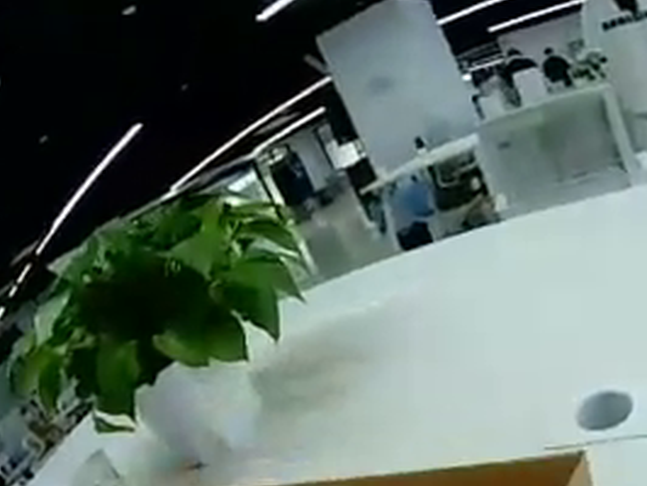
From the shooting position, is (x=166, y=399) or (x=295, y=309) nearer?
(x=166, y=399)

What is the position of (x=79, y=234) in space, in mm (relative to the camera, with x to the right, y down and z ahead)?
(-3209, -348, 6229)

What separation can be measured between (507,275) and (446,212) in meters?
3.928

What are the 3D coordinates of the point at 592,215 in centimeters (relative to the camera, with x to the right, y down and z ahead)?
(39.0, -5.8, 69.7)

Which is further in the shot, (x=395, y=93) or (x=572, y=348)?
(x=395, y=93)

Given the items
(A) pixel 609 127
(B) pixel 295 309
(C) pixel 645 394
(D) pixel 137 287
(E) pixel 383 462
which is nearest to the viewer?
(C) pixel 645 394

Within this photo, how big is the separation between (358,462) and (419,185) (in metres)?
4.211

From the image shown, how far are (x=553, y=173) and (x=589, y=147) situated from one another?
0.527 ft

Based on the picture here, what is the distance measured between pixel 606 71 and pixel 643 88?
0.214m

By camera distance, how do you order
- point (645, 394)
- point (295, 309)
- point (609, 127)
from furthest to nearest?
point (609, 127) > point (295, 309) > point (645, 394)

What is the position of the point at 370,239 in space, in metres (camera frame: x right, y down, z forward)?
(0.477, -0.032, 5.248)

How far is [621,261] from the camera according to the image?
19.68 inches

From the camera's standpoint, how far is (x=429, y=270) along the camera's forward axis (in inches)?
32.21

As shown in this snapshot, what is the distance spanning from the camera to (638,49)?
2012 mm

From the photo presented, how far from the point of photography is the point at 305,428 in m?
0.515

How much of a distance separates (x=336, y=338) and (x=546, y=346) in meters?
0.368

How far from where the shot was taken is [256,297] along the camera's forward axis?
59.3cm

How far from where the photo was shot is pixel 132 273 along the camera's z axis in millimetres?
516

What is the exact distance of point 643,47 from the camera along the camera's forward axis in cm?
199.3

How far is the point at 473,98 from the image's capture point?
5.638 metres

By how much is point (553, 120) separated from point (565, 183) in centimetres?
22.2

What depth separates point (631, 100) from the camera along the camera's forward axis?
211.6cm

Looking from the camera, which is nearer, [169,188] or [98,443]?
[98,443]
